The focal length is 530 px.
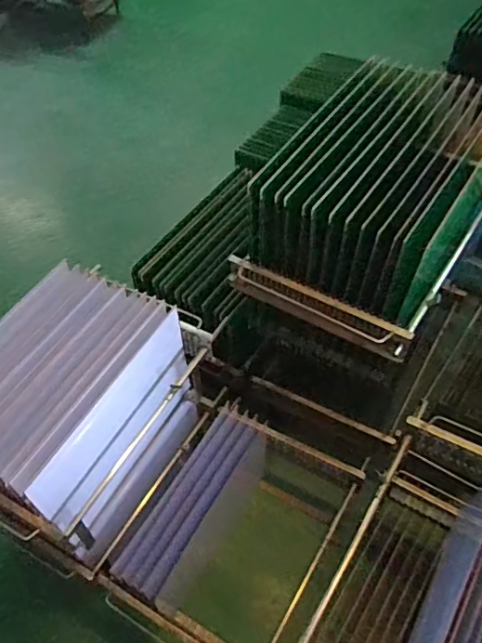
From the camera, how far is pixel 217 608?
52.96 inches

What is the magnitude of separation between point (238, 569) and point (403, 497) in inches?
20.09

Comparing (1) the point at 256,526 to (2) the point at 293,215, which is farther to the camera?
(1) the point at 256,526

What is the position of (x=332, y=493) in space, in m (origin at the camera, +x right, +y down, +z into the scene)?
(0.250, 0.476, 1.437)

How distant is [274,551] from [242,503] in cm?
15.7

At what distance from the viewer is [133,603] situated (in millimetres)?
1108

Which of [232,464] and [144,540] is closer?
[144,540]

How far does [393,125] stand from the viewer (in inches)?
43.70

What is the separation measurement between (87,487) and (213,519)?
50.5 centimetres

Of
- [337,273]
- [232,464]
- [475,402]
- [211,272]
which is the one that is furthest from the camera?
[475,402]

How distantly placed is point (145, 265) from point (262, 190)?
574mm

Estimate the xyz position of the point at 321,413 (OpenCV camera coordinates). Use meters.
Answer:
(0.229, 0.268, 1.521)

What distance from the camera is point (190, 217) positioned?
161.4cm

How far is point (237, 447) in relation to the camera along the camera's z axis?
4.326 feet

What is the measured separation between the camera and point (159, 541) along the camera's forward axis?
3.805 ft

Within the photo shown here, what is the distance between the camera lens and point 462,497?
127.9 centimetres

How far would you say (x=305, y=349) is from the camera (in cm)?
144.3

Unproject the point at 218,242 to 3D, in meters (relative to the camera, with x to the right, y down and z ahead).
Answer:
(-0.063, -0.204, 1.472)

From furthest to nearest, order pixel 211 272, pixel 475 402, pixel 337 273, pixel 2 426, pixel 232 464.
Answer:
pixel 475 402
pixel 211 272
pixel 232 464
pixel 337 273
pixel 2 426

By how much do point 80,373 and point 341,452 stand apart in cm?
79.3

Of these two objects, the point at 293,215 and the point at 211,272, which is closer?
the point at 293,215

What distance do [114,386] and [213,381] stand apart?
52.8 cm

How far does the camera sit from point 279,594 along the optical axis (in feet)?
4.515
